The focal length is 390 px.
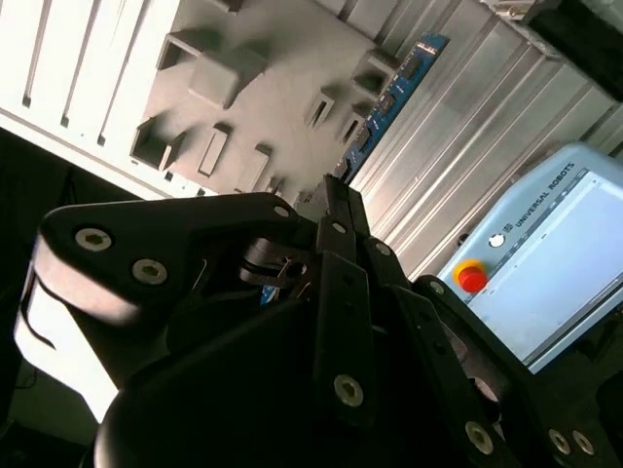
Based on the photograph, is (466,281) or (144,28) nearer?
(144,28)

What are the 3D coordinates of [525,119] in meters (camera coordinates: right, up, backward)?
(0.220, 0.114, -0.391)

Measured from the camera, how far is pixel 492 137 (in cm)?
40.2

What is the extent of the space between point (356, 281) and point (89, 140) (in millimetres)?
422

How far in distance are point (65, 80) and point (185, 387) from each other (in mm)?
435

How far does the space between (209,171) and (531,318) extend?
0.43 meters

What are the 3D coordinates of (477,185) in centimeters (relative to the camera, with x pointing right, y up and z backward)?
(18.7, 5.0, -42.9)

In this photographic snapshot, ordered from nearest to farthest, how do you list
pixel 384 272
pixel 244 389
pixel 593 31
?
pixel 244 389 → pixel 384 272 → pixel 593 31

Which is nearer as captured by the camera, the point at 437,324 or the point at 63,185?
the point at 437,324

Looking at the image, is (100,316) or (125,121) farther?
(125,121)

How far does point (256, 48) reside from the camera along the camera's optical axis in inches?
14.11

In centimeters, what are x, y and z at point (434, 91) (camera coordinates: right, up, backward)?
(12.3, 13.8, -38.0)

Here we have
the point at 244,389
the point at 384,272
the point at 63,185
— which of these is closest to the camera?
the point at 244,389

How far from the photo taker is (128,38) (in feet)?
1.20

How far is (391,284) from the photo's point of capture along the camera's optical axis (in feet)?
0.37

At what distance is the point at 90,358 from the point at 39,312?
0.02 metres

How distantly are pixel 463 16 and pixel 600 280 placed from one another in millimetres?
354

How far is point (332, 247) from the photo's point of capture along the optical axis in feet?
0.37

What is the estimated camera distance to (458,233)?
1.511 feet

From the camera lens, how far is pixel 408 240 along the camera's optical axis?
1.535 feet

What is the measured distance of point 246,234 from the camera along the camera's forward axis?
0.10m

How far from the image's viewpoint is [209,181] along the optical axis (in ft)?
1.41

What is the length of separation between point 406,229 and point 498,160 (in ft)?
0.41
